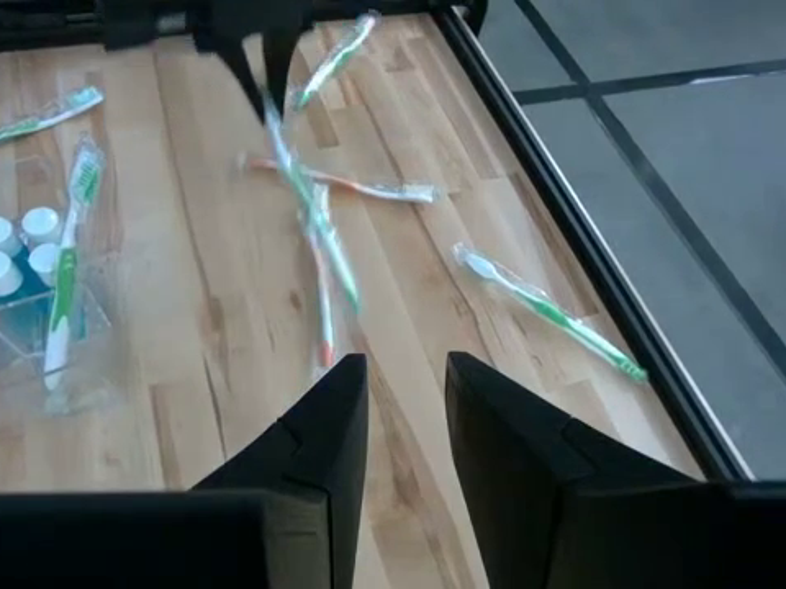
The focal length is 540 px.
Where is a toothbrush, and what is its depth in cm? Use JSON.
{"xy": [483, 267], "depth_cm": 49.2}
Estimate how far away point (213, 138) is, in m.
0.54
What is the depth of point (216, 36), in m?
0.33
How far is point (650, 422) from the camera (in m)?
0.45
